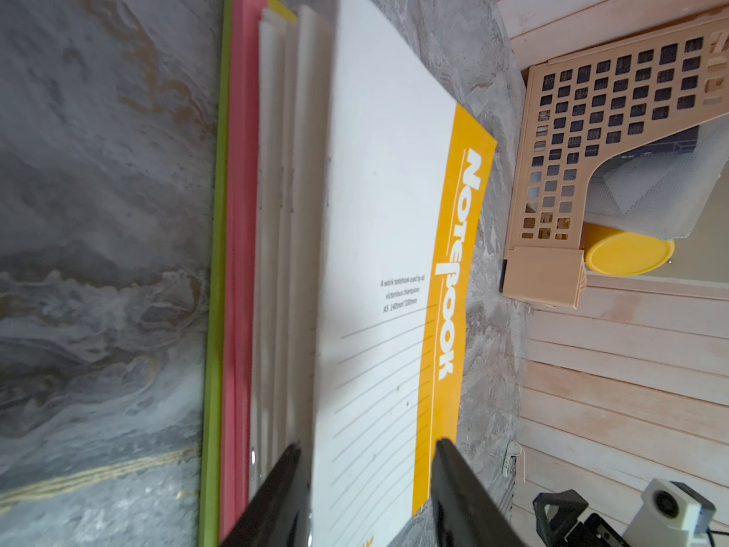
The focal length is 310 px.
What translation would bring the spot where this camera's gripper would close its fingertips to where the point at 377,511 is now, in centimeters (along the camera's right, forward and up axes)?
(0.5, 5.6, -5.9)

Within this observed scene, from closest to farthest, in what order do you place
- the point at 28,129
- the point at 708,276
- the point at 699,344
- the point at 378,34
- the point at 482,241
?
the point at 28,129 → the point at 378,34 → the point at 482,241 → the point at 708,276 → the point at 699,344

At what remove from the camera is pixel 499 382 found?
1.646 ft

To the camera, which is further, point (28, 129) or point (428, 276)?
point (428, 276)

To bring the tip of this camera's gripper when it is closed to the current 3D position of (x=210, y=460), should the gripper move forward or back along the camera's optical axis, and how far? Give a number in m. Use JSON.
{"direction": "forward", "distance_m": 0.022}

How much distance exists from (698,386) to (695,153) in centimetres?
48.2

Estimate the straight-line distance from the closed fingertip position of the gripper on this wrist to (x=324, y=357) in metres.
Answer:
0.031

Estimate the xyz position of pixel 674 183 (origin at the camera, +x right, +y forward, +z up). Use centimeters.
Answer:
(36.1, 35.1, 9.8)

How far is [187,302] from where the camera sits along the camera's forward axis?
11.0cm

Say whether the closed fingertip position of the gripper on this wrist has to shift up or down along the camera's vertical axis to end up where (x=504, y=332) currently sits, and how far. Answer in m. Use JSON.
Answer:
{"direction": "down", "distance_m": 0.038}

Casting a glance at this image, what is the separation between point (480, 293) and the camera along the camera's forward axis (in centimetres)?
37.5

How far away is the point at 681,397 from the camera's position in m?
0.583

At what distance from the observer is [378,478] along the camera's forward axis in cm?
14.4

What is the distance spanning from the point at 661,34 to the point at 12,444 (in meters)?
0.605

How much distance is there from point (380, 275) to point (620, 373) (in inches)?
30.63

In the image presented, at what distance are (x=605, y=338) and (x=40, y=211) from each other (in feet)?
2.812

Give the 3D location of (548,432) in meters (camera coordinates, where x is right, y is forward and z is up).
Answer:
(0.435, 0.708, -0.352)

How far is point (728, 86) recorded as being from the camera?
32.2 cm

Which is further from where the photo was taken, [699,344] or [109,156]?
[699,344]

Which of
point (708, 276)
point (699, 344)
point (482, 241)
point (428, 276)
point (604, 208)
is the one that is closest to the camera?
point (428, 276)

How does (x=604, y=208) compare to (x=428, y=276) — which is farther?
(x=604, y=208)

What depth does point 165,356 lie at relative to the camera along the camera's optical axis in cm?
10.6

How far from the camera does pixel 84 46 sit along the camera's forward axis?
8.4 cm

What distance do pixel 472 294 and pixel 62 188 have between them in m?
0.337

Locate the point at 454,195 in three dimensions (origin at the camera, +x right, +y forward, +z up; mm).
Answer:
(49, 167, 40)

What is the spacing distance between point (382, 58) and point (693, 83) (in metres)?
0.454

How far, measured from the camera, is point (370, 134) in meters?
0.101
